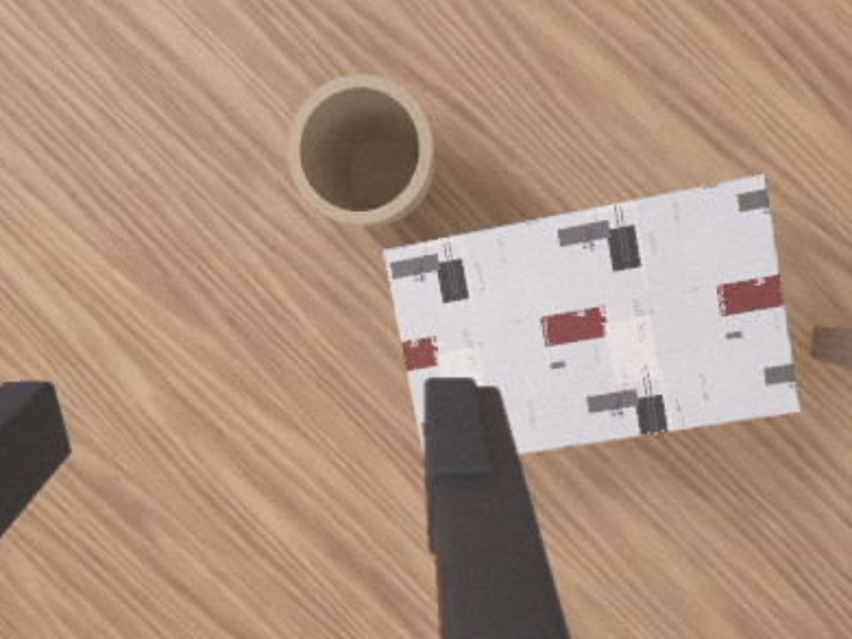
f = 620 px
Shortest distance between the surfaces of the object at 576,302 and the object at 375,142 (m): 0.009 m
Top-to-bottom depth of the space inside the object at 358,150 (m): 0.052 m
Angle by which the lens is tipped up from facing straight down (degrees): 7 deg
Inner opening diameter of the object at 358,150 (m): 0.038 m
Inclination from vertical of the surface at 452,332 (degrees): 90 deg
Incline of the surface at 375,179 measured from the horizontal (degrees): 0 deg
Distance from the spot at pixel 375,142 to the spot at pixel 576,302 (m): 0.102 m
